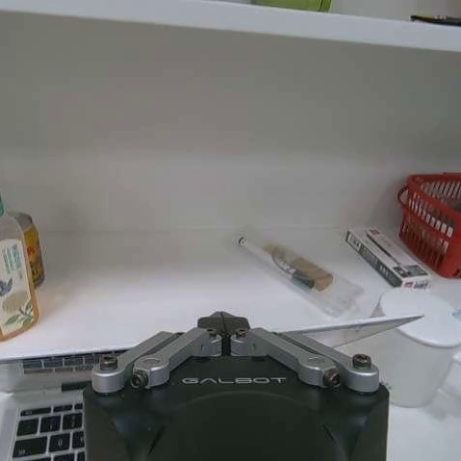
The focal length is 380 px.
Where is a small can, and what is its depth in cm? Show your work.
Position in the image: (38, 259)
Edge pixels: (20, 213), (43, 280)
Span in pixels = √((43 − 20)² + (280 − 213)²) = 71 px
Physical span ≈ 9.4 cm
Depth = focal length × physical span / span in pixels = 380 × 9.4 / 71 = 50.3 cm
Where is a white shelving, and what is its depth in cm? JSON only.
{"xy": [185, 13], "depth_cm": 27.1}
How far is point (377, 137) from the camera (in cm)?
62.2
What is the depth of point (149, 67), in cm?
50.5
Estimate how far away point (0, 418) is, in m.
0.335
